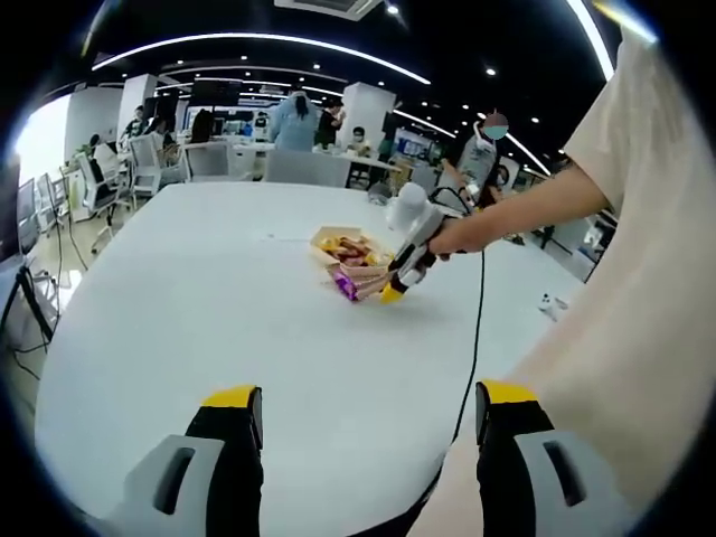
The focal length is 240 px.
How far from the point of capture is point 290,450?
188 mm

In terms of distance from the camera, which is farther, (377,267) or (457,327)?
(377,267)

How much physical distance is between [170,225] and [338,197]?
69.3 cm

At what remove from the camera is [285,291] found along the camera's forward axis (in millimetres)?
400

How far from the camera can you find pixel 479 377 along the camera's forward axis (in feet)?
1.09

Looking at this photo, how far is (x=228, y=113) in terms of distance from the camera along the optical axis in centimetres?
443.6

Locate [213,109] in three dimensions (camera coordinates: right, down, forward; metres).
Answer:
(-1.740, -1.927, 1.798)

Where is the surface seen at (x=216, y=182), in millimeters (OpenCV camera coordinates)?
(-662, -419, 856)

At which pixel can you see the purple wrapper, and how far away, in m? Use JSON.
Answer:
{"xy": [346, 286], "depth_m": 0.431}

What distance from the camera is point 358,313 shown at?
1.314 ft

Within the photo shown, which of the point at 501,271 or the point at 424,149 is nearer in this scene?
the point at 501,271

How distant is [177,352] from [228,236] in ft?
1.13

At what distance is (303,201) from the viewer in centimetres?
82.8

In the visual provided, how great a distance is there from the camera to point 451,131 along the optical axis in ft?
16.54

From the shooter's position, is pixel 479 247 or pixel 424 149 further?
pixel 424 149

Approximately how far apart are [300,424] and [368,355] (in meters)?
0.14

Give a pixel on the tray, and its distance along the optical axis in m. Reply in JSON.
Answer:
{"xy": [332, 237], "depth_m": 0.581}

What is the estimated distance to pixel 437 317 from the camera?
446mm

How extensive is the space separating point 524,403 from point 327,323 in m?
0.31
